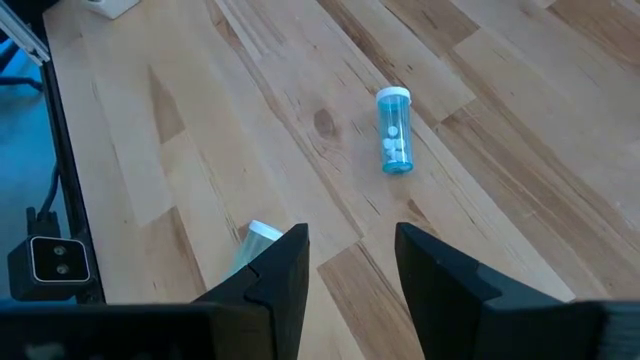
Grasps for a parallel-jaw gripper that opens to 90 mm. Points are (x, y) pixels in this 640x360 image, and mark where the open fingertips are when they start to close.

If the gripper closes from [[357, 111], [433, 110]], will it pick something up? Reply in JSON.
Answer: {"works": true}

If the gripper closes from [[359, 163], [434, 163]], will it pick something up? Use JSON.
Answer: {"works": true}

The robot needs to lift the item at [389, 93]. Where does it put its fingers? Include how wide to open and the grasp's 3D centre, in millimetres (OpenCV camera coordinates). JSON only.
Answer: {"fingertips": [[364, 116], [425, 108]], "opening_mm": 48, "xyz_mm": [54, -54, 257]}

